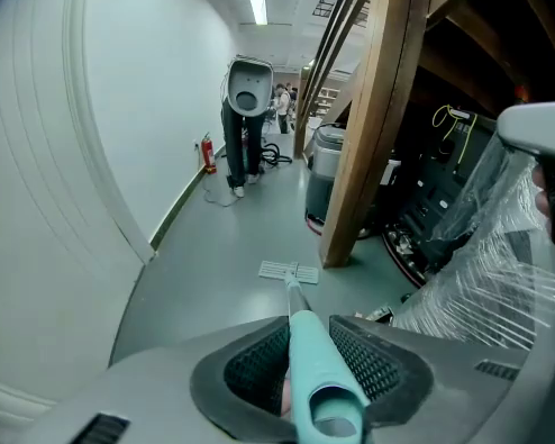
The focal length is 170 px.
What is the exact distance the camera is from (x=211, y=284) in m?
1.115

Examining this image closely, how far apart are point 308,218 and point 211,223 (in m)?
0.917

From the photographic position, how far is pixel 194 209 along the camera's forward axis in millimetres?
1806

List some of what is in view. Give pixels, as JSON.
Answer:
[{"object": "teal mop handle", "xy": [321, 382]}]

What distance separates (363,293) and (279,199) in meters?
1.306

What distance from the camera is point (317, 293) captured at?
40.57 inches

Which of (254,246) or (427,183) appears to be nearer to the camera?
(427,183)

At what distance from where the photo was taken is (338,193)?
864 mm

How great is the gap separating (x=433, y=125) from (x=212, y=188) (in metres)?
2.282

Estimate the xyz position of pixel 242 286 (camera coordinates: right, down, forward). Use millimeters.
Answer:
(-247, 428, 1105)

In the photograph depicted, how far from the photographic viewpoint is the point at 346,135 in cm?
73.4

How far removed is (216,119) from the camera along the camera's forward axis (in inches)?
102.36

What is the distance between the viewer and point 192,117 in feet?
6.135

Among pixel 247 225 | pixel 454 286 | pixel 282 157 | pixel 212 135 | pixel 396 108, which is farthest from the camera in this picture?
pixel 282 157

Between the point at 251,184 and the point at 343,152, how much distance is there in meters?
1.558

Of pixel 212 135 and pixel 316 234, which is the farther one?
pixel 212 135

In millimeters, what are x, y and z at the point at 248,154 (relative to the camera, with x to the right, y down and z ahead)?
(-352, -804, 1992)

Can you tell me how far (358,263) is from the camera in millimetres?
1189
